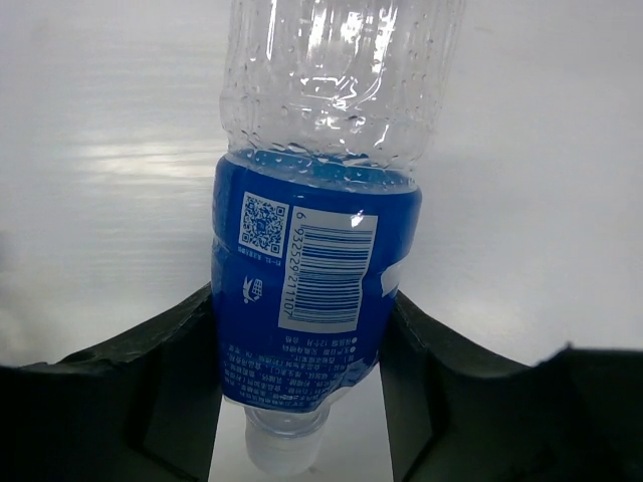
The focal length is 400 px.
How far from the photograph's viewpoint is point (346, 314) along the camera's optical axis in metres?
0.109

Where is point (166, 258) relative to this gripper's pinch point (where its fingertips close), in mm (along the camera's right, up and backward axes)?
(-69, 10, -41)

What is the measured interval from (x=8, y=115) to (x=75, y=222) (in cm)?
5.2

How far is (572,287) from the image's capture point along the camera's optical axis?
0.230 meters

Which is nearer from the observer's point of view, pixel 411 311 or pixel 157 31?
pixel 411 311

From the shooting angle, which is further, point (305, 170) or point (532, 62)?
point (532, 62)

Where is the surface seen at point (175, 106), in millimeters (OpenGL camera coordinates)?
(-68, 64, -181)

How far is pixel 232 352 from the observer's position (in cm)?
11.5

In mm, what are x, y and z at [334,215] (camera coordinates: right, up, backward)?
(3, 7, -100)

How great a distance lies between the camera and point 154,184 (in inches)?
7.26

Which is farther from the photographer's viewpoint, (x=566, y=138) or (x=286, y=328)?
(x=566, y=138)

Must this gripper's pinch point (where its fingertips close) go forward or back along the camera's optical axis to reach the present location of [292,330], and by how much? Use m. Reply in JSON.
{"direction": "back", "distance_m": 0.043}

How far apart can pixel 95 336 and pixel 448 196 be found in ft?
0.629

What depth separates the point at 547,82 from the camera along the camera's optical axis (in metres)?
0.210

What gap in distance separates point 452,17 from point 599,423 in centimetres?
21.0

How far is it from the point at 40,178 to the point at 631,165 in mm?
310

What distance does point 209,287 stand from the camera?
0.427 feet

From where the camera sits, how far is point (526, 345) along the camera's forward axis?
0.231m

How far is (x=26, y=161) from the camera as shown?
0.174m

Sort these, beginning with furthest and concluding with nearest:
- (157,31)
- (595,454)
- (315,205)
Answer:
(157,31) > (315,205) > (595,454)

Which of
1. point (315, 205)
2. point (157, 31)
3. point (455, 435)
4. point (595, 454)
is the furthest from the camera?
point (157, 31)

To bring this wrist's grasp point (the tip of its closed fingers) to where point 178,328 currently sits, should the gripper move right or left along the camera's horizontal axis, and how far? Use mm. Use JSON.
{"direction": "left", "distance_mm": 28}

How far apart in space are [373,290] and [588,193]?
18.2cm

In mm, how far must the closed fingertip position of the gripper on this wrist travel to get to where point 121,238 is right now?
98

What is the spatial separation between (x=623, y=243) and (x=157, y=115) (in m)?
0.267

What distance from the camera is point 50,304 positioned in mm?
184

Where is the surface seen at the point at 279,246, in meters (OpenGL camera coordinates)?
(-0.011, 0.000, -0.103)
